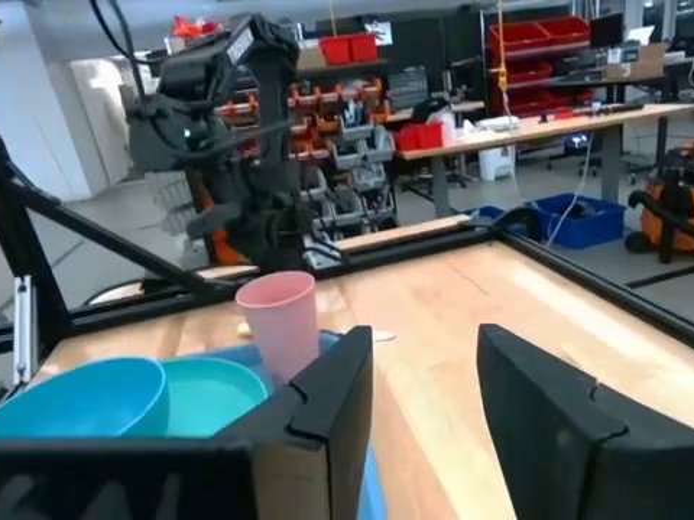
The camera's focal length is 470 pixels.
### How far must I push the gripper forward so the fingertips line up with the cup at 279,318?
Roughly 12.4 inches ahead of the tips.

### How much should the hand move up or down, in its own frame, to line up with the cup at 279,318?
Shift 6.2 inches down.

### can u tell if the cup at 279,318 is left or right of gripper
Left.

